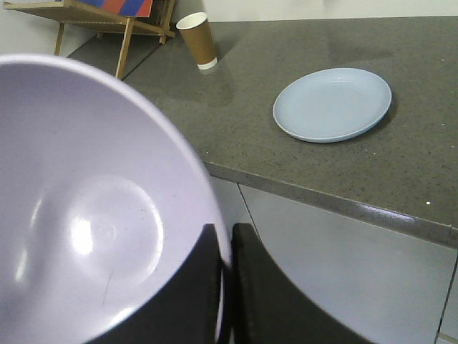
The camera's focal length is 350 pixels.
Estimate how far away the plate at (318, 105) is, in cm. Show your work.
Actual size: about 22.1 cm
Opposite edges: (274, 105), (389, 105)
Apparent size = 389 - 274 = 115 px
Depth = focal length * actual size / apparent size = 350 * 22.1 / 115 = 67.3 cm
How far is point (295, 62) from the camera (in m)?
0.899
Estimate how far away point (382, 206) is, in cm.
53.8
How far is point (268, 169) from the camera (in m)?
0.662
